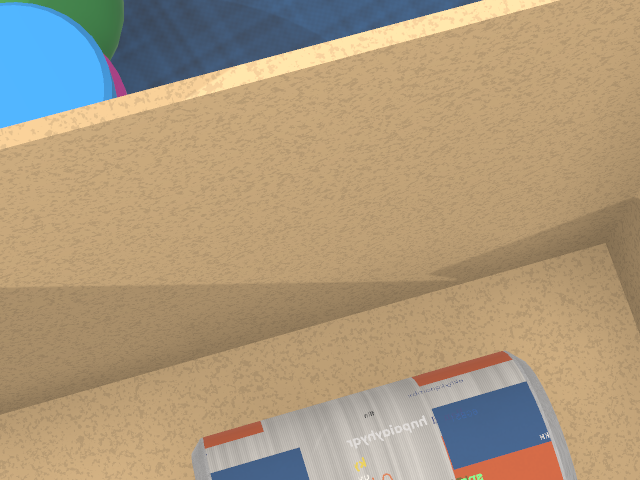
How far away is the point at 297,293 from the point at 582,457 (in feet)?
0.39

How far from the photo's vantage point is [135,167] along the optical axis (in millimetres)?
318

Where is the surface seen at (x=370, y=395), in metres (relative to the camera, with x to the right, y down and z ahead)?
(0.016, 0.049, 0.436)

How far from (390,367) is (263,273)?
0.299ft

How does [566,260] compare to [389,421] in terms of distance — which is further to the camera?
[566,260]

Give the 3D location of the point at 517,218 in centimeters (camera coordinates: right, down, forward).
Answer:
(6.4, -0.7, 44.7)

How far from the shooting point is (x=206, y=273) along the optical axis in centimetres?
40.7

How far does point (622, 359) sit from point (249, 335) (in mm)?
134

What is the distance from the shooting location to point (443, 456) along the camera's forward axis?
16.22 inches

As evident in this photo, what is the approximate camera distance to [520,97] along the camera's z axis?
1.137ft

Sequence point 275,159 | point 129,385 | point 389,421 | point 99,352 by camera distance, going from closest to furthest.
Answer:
point 275,159 < point 389,421 < point 99,352 < point 129,385

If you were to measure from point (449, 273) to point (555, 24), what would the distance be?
186 millimetres

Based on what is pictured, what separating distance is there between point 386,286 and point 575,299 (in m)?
0.07

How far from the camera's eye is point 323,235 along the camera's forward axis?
40.5 cm

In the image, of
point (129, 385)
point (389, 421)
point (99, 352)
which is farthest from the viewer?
point (129, 385)

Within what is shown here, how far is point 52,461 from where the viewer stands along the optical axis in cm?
48.5

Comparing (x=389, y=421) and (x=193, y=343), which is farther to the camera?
(x=193, y=343)

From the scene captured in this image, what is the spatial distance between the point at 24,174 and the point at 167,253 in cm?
8.2

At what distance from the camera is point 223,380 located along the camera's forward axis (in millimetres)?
494

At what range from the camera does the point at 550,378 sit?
1.622 ft

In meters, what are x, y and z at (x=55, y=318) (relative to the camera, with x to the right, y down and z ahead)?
(-0.077, 0.023, 0.405)

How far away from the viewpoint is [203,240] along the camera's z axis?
1.242 feet
